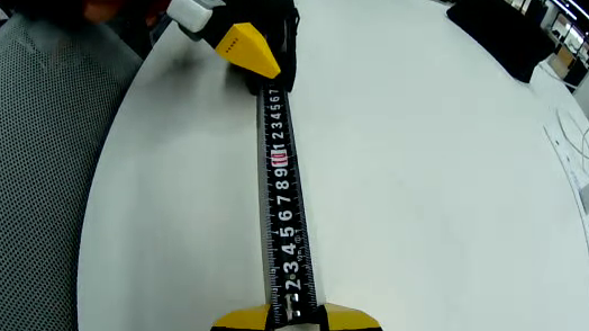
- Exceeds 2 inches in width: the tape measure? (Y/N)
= N
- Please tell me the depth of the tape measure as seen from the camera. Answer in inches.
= 5.0
